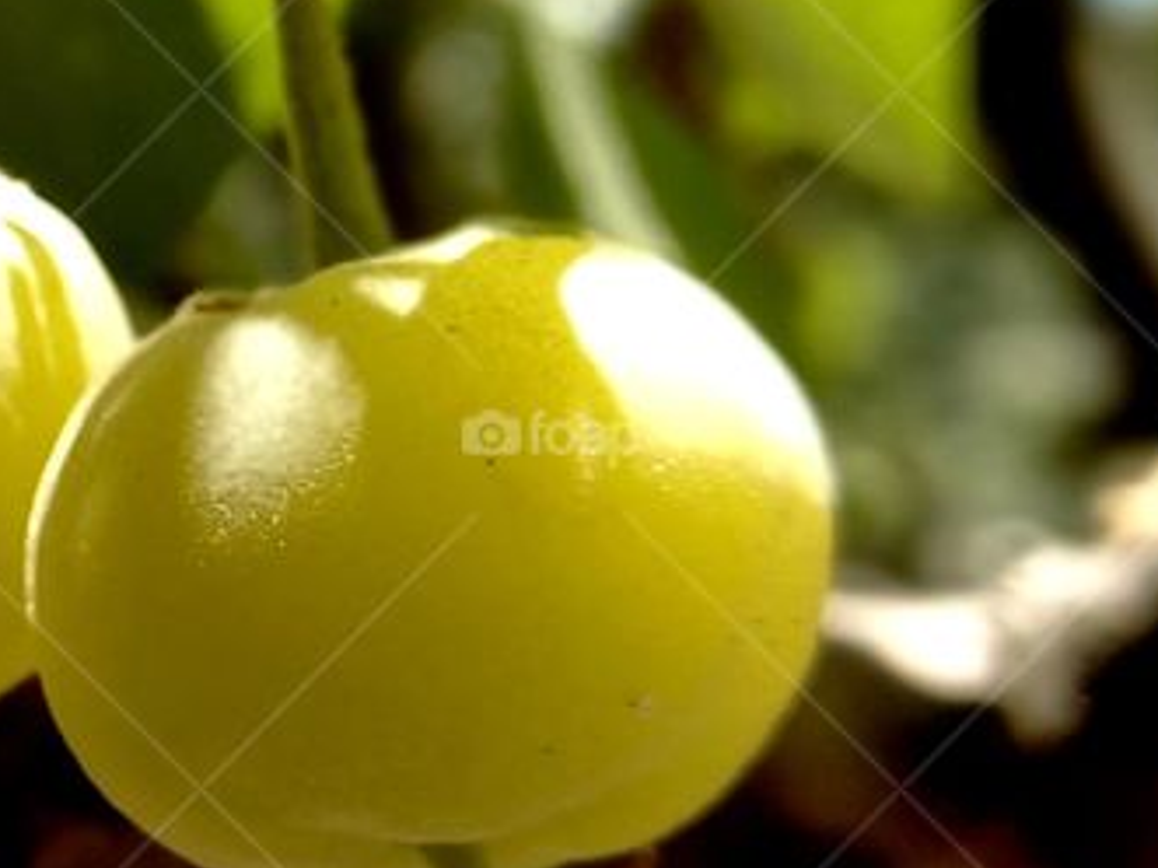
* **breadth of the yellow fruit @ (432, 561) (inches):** 0.7
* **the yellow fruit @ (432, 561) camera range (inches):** 4.5
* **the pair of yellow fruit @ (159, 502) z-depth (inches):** 4.5
